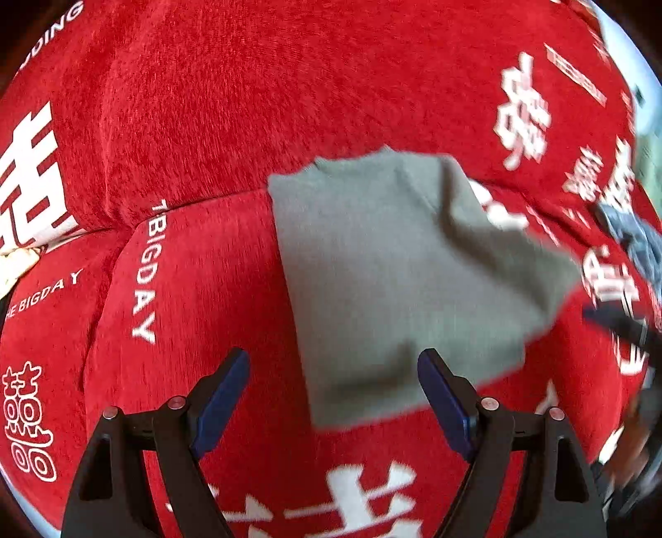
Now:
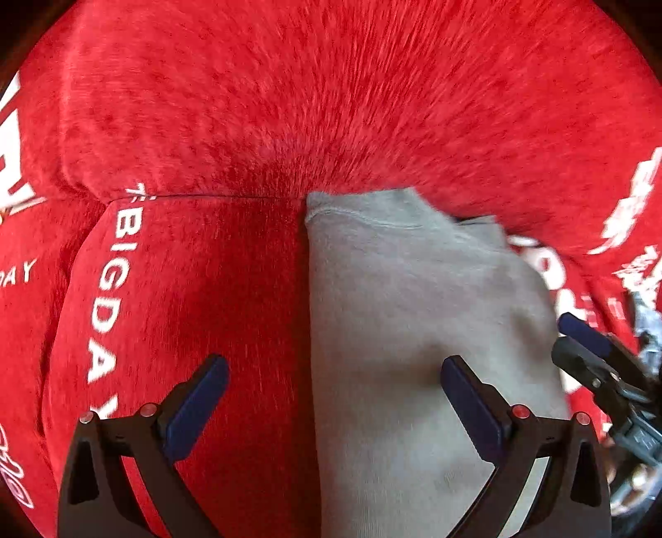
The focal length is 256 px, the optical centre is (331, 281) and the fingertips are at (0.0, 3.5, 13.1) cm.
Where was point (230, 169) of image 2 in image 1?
[218, 175]
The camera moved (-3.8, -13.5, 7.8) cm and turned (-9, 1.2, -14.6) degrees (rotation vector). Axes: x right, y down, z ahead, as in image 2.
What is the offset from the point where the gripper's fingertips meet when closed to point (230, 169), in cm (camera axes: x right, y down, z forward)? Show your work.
Match in image 1: (218, 175)
Lens distortion: too large to triangulate
Estimated depth ~ 15.9 cm
Right of the camera ~ -7.2 cm
Down from the camera ~ -7.9 cm
From the fingertips = (right, down, depth) - fingertips = (-7.2, -7.9, 15.9) - (0.0, 3.5, 13.1) = (-7.2, -11.4, 2.8) cm
Would closing now pinch that exact spot? no
